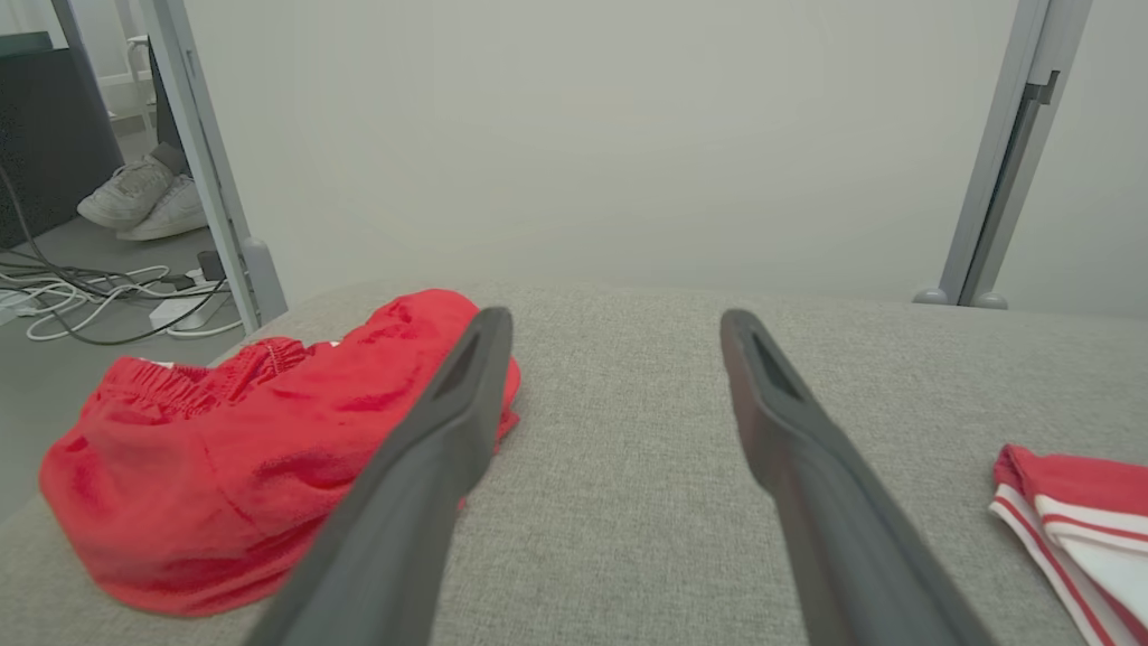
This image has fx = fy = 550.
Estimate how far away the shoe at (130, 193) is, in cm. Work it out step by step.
Real size: about 21.6 cm
Endpoints: (96, 223), (165, 164)
Size in pixels = sqrt((165 - 96)^2 + (223 - 164)^2) = 91 px
Depth = focal length * real size / size in pixels = 550 * 21.6 / 91 = 130.5 cm
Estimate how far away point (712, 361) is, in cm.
32.7
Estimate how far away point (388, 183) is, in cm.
74.2
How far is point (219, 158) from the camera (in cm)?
77.5
